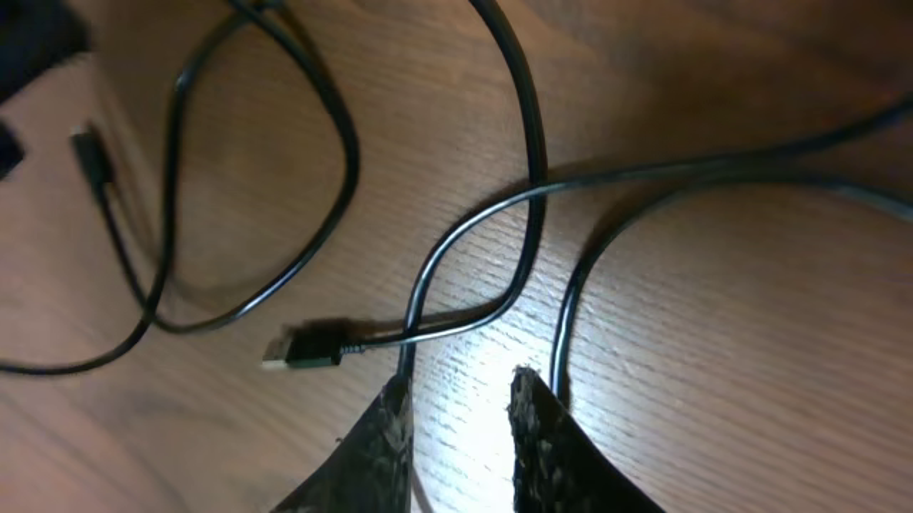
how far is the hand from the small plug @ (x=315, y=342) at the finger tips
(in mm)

about 101mm

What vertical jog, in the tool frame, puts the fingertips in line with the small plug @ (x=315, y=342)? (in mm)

down by 35mm

